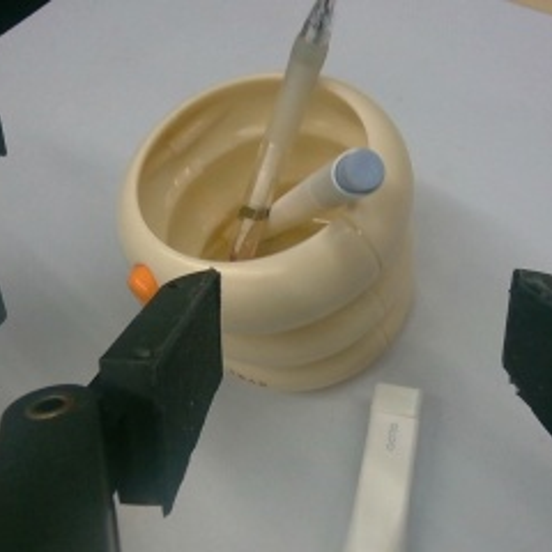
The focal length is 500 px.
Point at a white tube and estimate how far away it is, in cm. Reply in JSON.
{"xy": [378, 523], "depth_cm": 17.4}
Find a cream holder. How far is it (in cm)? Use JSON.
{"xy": [318, 295], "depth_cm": 14.6}
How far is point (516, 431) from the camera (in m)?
0.200
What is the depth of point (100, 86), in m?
0.350
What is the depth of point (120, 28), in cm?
38.1
